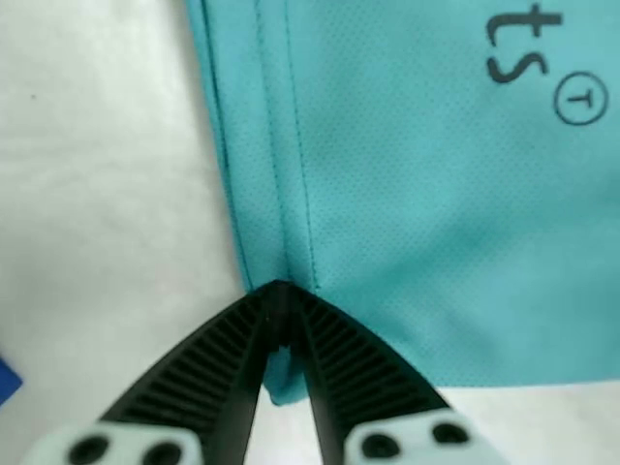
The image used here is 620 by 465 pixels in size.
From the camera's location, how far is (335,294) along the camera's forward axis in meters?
0.123

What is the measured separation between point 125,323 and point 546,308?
0.121m

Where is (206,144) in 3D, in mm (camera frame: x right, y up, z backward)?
(-26, 22, -111)

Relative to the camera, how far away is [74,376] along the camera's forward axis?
0.134m

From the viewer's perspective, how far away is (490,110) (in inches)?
4.44

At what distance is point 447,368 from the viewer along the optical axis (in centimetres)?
12.8

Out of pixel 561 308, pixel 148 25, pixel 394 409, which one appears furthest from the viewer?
pixel 561 308

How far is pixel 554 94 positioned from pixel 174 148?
9.8 cm

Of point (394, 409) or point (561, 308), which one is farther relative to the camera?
point (561, 308)

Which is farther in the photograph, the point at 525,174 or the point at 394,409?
the point at 525,174

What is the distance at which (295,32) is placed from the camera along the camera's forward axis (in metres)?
0.105

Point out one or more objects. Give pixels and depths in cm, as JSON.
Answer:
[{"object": "teal shirt", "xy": [435, 214], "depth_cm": 11.7}]

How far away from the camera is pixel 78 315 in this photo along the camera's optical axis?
0.128 metres

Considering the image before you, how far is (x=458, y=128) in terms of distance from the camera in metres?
0.113

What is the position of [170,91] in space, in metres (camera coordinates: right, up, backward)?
(-0.034, 0.035, -0.109)

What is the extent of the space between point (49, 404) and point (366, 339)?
0.107m

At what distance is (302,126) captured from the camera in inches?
4.37

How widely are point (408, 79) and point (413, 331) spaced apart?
68 millimetres
